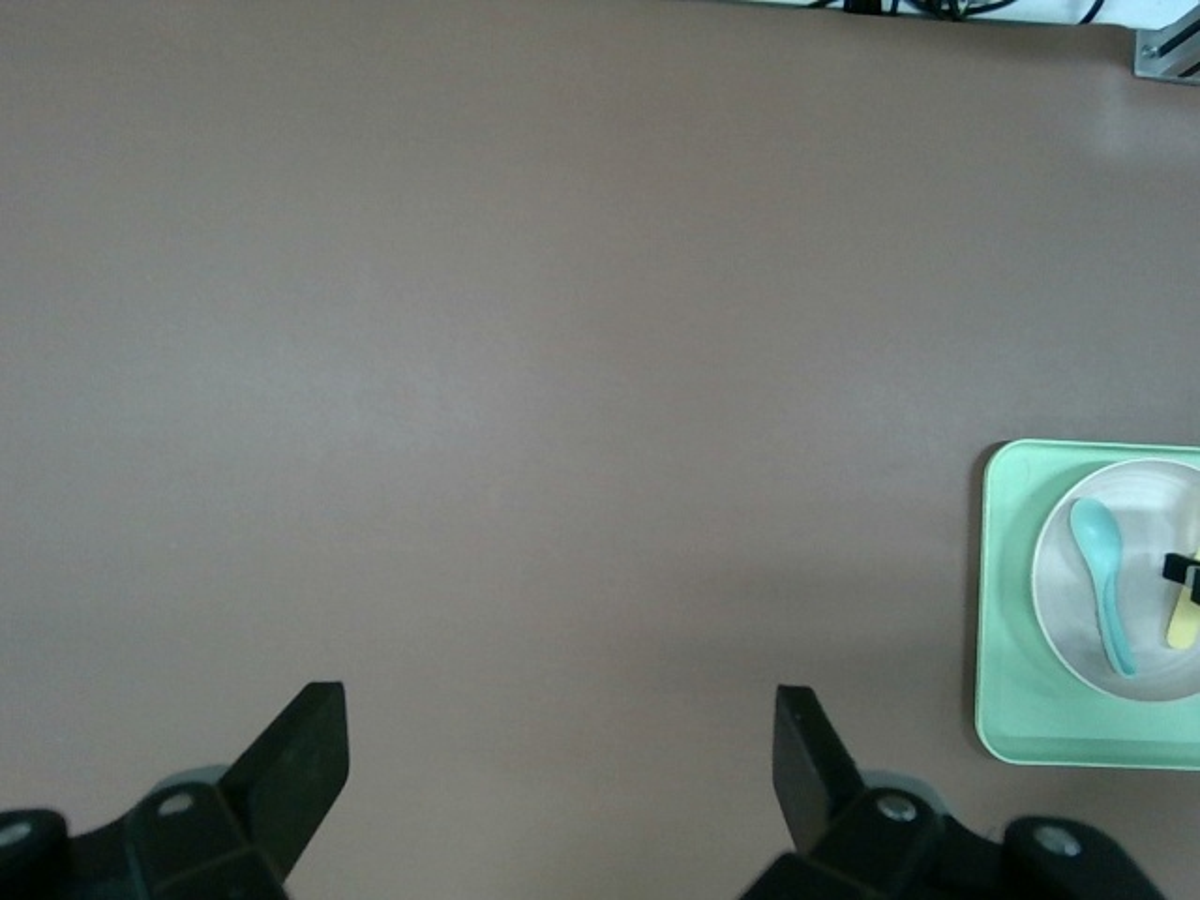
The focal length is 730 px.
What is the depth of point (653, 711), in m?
0.58
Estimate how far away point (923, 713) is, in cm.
59.0
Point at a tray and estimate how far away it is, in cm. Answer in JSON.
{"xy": [1039, 717], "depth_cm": 59.2}
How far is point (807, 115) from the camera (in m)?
0.61
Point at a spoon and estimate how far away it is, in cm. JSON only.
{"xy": [1094, 525], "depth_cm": 58.5}
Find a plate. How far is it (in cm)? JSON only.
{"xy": [1152, 495], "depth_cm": 59.5}
